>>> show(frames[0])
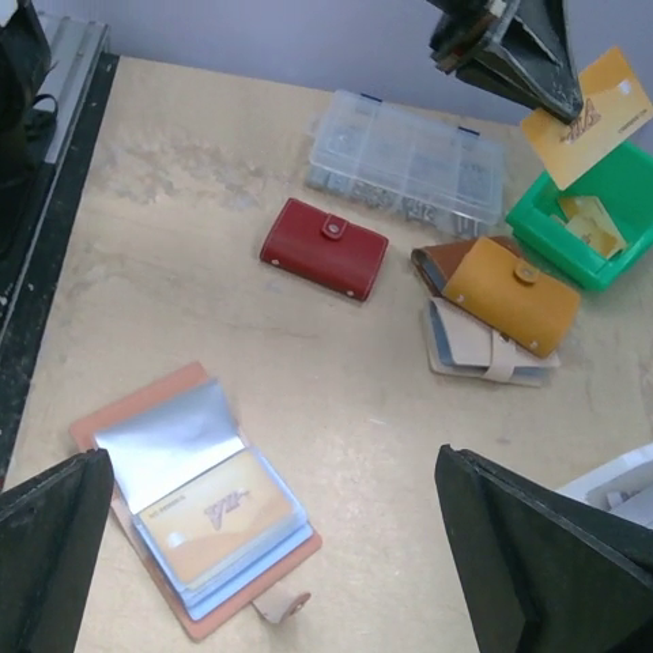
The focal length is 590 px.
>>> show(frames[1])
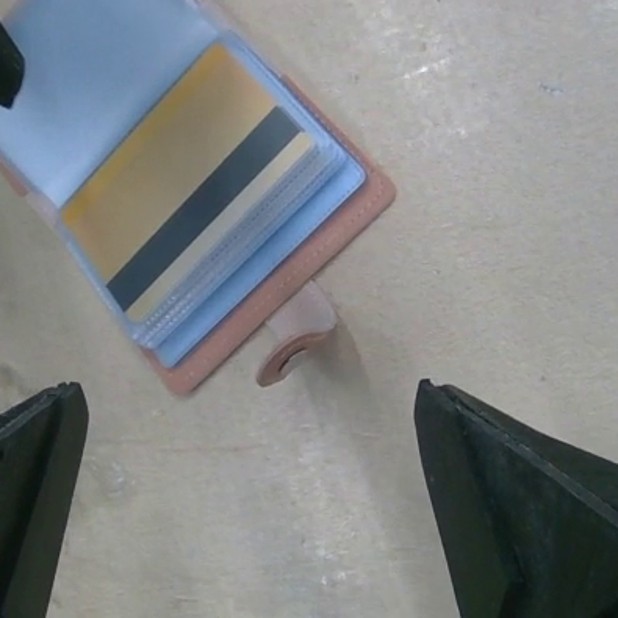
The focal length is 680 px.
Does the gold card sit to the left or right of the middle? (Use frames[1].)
left
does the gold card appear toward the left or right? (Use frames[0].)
right
